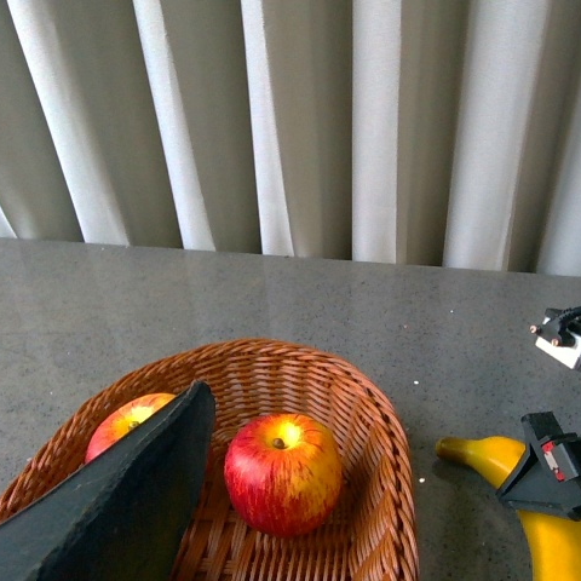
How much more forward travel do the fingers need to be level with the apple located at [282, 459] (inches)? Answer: 4.8 in.
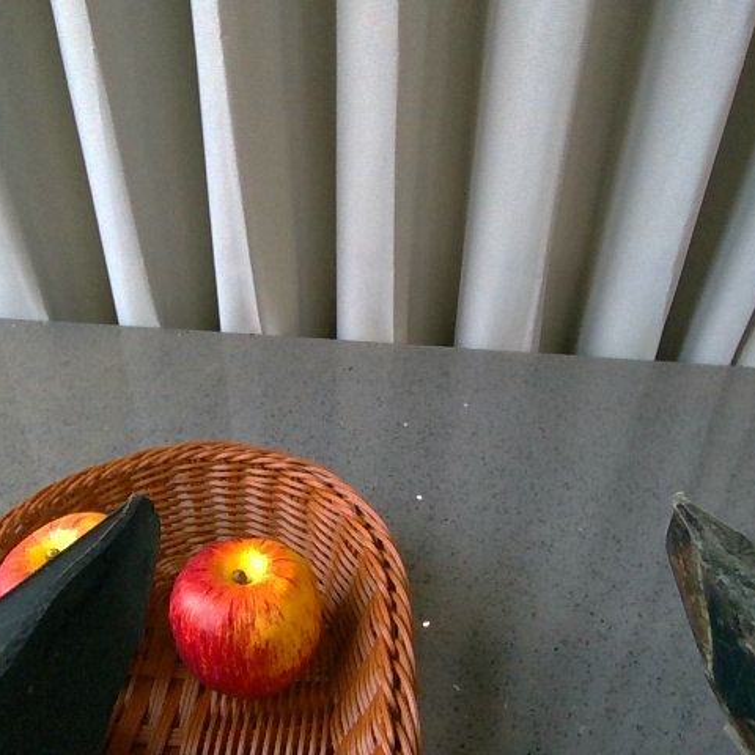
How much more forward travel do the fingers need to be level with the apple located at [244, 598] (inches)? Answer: 4.8 in.
